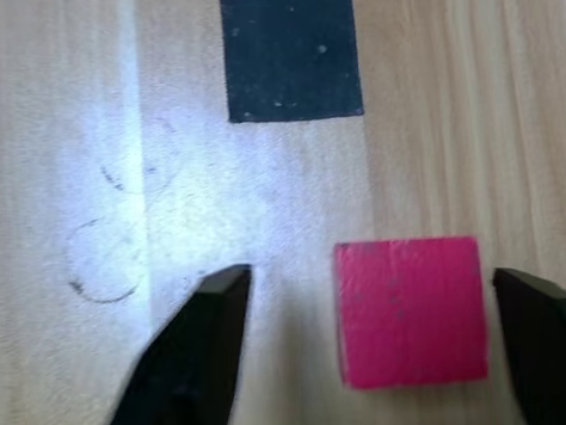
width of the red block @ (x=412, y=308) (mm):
38
